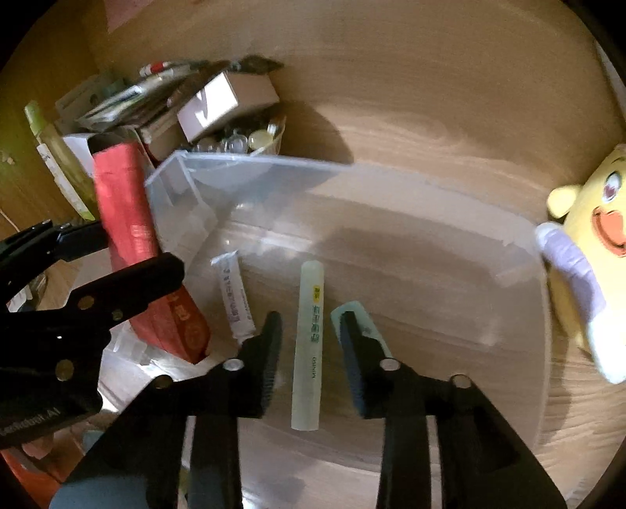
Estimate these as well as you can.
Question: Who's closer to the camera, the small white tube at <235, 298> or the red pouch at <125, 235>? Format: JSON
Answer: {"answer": "red pouch"}

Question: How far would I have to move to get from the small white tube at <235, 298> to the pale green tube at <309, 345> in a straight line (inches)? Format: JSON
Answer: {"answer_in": 2.7}

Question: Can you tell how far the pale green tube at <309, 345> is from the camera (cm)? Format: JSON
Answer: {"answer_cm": 13.3}

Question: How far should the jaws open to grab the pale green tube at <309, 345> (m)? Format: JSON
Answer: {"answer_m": 0.016}

